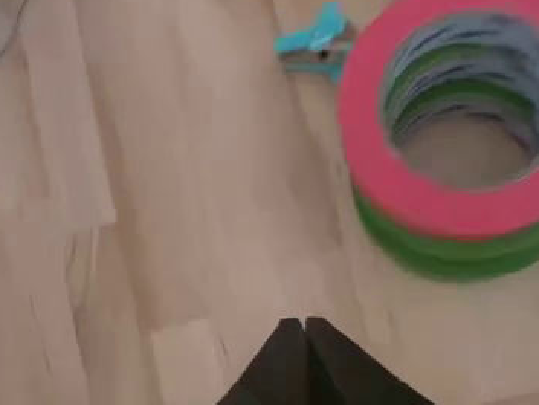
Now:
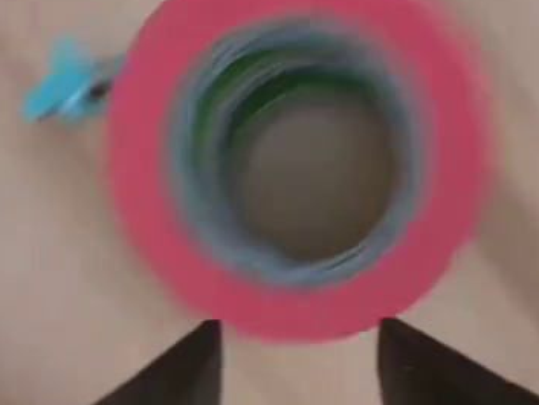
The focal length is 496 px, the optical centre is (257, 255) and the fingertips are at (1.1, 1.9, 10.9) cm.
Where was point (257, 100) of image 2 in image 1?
[444, 91]
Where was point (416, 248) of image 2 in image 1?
out of view
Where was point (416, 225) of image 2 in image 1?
out of view
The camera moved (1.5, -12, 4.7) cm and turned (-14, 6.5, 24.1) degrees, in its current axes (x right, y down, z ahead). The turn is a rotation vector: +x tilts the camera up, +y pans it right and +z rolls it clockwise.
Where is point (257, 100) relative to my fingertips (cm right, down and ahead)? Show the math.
In image 1: (444, 91)
Lens distortion: small
With the camera's turn undone = (444, 91) rotated by (14, -6.5, -24.1) degrees = (287, -108)
Shift in y = -108 - 100 = -208 px
Pixels from centre = -108 - 255 = -363 px
Depth = (focal length * move down - pixels from centre * move ahead) / shift = (496 * (-12) - (-363) * 4.7) / (-208) = (-5952 - (-1706.1)) / (-208) = -4245.9 / (-208) = 20.4 cm
Right of the camera = (x - centre x) * depth / focal length = (257 - 257) * 20.4 / 496 = 0.0 cm
Down from the camera = (y - centre y) * depth / focal length = (100 - 255) * 20.4 / 496 = -6.4 cm
From the fingertips = (right, down, depth) - fingertips = (0.0, -6.4, 20.4) - (1.1, 1.9, 10.9) = (-1.1, -8.3, 9.5) cm
If I closed now, would that point be between the fingertips? no
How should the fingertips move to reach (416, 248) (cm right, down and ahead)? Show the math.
In image 1: out of view, so can't triangulate
Depth ≈ 15.7 cm
Right of the camera = (x - centre x) * depth / focal length = (416 - 257) * 15.7 / 496 = 5.0 cm
Down from the camera = (y - centre y) * depth / focal length = (248 - 255) * 15.7 / 496 = -0.2 cm
From the fingertips = (right, down, depth) - fingertips = (5.0, -0.2, 15.7) - (1.1, 1.9, 10.9) = (3.9, -2.1, 4.8) cm
If I closed now, would that point be between the fingertips? no
